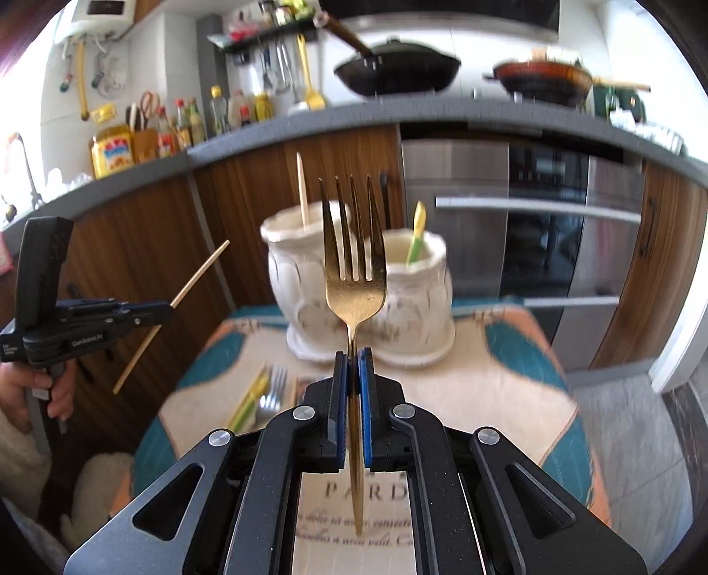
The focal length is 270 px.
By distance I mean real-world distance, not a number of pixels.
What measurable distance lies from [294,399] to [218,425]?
8.5 centimetres

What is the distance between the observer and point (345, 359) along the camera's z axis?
113mm

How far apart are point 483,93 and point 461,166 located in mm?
649

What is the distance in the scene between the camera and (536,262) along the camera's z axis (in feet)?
1.602

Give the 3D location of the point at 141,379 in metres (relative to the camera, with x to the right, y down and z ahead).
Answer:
(-0.411, 0.169, 0.390)

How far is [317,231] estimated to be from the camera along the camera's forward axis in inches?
8.24

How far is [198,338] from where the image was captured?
1.851ft

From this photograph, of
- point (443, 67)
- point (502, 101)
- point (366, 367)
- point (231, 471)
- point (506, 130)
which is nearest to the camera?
point (231, 471)

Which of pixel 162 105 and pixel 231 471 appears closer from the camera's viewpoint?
pixel 231 471

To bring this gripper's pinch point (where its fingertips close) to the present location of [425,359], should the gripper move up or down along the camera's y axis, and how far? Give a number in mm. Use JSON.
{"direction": "down", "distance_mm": 27}

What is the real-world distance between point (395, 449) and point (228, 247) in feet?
2.122

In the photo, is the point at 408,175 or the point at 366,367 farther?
the point at 408,175

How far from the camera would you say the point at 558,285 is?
0.501m

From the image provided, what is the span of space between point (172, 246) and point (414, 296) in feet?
1.739

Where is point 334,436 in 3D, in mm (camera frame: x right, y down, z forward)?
(-6, 42, 72)

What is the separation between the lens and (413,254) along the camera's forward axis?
0.256 metres

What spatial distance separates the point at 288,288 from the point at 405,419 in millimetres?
178

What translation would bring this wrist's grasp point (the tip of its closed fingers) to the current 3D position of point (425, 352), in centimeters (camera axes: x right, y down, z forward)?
(6.8, 2.2, 12.5)

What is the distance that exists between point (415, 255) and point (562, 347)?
632 millimetres

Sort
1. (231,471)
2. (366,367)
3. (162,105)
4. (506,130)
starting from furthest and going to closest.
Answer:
(162,105) → (506,130) → (366,367) → (231,471)

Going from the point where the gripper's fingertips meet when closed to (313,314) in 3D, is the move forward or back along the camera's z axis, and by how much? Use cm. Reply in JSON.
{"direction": "forward", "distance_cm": 11.2}

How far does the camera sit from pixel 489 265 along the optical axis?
0.513m

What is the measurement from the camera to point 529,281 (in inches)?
20.30

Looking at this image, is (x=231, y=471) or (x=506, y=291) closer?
(x=231, y=471)

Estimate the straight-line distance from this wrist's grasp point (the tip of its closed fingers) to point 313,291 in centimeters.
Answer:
11.3

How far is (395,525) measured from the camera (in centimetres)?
13.7

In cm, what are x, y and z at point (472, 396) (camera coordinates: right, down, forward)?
(10.9, 9.6, 22.3)
